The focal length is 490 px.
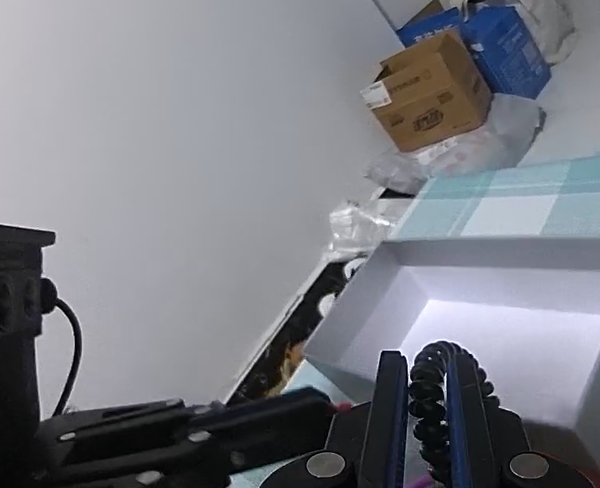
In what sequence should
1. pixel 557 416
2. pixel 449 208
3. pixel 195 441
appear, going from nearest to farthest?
pixel 195 441, pixel 557 416, pixel 449 208

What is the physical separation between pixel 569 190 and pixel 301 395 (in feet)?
0.883

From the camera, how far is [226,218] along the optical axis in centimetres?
116.8

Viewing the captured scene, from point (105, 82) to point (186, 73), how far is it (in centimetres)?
19.7

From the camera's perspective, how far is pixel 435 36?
1.224 metres

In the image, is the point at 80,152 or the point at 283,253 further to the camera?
the point at 283,253

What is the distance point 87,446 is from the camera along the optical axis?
16.9 cm

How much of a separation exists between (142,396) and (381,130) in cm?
95.3

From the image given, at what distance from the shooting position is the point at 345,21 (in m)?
1.295

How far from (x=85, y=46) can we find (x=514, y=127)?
105.3 cm

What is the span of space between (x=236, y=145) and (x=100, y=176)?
13.39 inches

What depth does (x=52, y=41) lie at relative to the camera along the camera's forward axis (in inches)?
36.54

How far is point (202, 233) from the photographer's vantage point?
114.2 centimetres

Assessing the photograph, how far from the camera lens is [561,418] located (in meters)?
0.203

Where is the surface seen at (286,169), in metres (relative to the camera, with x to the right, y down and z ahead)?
(-0.036, -0.185, 1.238)

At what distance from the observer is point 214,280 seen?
1.160 meters

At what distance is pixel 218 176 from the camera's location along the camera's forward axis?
1.154m

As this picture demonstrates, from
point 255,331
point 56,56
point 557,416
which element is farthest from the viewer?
point 255,331

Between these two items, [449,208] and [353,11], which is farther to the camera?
[353,11]

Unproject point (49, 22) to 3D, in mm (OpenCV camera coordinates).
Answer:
(-590, -468, 916)

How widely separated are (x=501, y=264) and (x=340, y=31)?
1192 millimetres

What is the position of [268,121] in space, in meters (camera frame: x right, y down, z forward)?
(-0.086, -0.301, 1.206)
